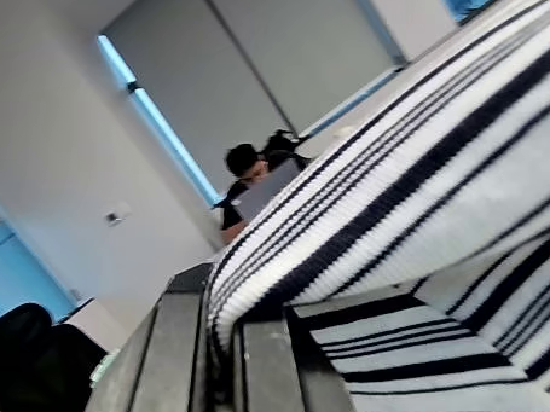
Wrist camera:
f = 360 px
Along the camera's viewing axis, the point at (x=469, y=219) is 0.070 m out.
The distance from the camera to the T-shirt seen at (x=473, y=187) is 0.070 m.
The T-shirt seen at (x=473, y=187) and the point at (x=293, y=377) are 0.046 m apart.
The camera depth at the point at (x=374, y=168) is 0.077 m.
